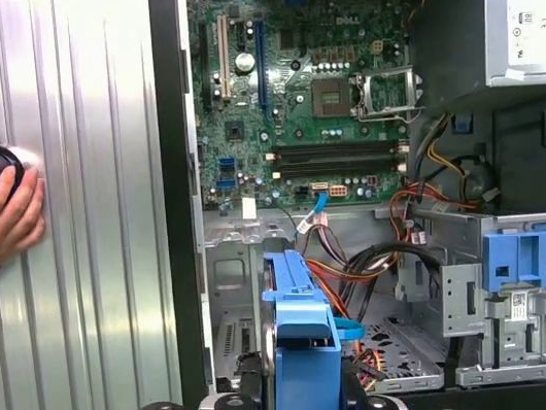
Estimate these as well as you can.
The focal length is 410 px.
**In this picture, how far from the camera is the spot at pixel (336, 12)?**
0.459 m

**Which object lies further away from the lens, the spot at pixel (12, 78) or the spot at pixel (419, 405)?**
The spot at pixel (12, 78)

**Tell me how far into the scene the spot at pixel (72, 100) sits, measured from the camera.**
0.460 m

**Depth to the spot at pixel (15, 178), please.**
0.433 m

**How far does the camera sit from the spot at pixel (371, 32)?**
0.461 m

